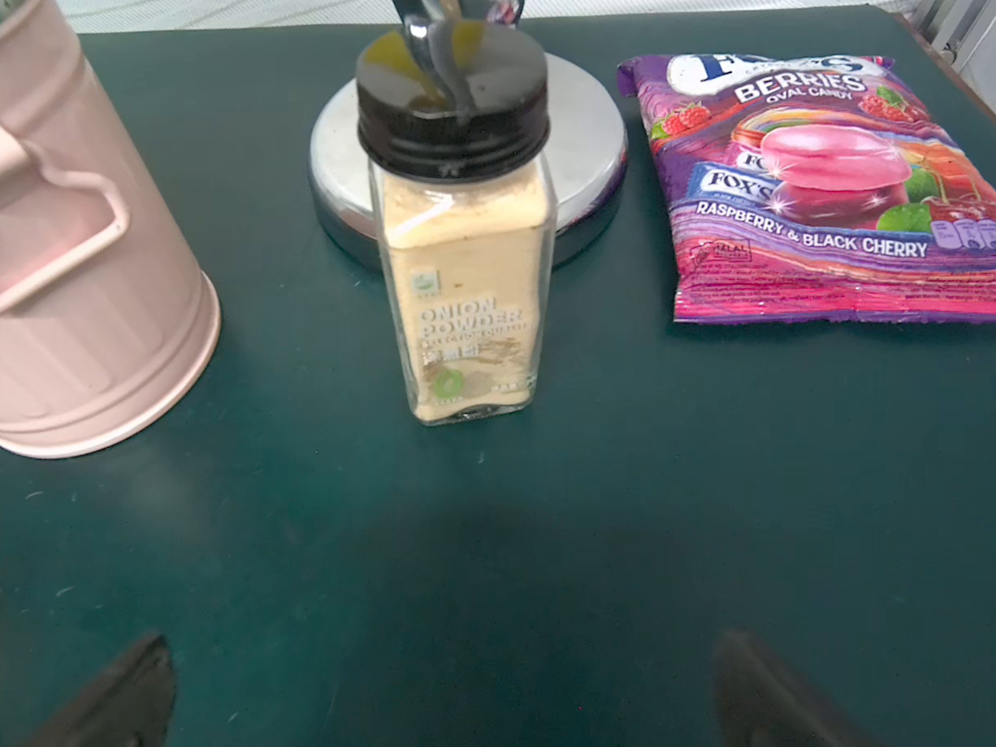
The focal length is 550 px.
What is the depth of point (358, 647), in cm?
15.8
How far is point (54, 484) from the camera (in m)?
0.192
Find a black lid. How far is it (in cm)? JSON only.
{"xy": [426, 137], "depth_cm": 12.8}
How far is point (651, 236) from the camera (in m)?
0.255
